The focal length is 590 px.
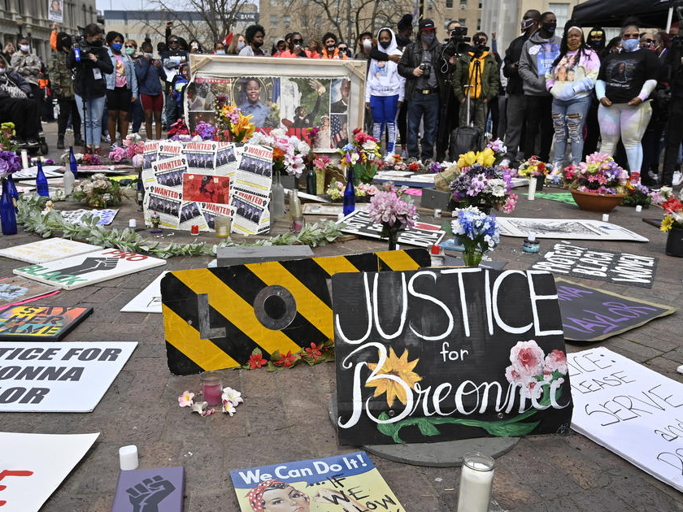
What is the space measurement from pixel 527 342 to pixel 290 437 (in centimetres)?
119

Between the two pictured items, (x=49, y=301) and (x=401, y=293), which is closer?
(x=401, y=293)

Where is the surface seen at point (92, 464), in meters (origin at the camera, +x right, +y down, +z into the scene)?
(-1.05, 0.88, 2.43)

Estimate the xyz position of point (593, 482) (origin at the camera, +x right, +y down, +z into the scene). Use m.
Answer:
(1.06, 0.95, 2.47)

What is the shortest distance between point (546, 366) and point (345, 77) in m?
7.31

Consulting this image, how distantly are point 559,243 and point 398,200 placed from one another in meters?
3.06

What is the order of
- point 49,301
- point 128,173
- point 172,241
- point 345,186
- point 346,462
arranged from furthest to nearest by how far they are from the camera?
point 128,173
point 345,186
point 172,241
point 49,301
point 346,462

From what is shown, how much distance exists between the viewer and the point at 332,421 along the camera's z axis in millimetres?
2841

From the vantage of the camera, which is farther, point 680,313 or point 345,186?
point 345,186

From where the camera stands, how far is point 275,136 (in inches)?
264

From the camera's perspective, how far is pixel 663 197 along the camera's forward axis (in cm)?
607

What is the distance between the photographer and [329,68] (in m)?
9.11

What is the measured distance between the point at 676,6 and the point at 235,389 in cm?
1127

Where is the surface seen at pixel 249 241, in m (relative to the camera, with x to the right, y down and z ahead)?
(-0.93, -0.14, 5.87)

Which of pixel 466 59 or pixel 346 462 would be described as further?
pixel 466 59

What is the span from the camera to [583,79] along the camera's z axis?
9.54 metres

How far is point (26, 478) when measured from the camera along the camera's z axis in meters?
2.27

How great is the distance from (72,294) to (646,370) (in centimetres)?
392

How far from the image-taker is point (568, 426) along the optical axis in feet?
9.24

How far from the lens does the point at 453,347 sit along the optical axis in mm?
2714

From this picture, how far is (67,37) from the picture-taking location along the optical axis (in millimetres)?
12101

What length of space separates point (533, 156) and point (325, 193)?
444 cm

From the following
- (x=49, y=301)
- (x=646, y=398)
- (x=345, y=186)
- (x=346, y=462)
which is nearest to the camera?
(x=346, y=462)
